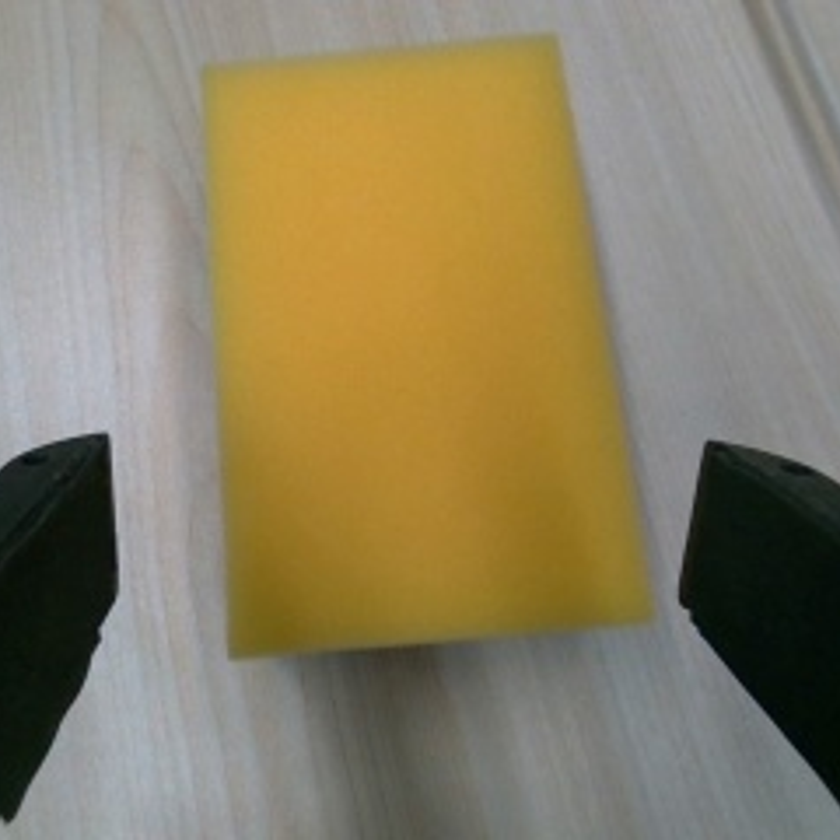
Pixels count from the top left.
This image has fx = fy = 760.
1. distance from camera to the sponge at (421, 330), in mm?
Roughly 133 millimetres.
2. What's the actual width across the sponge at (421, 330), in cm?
Approximately 6.8 centimetres.
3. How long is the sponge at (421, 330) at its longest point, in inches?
I'd guess 4.3 inches.
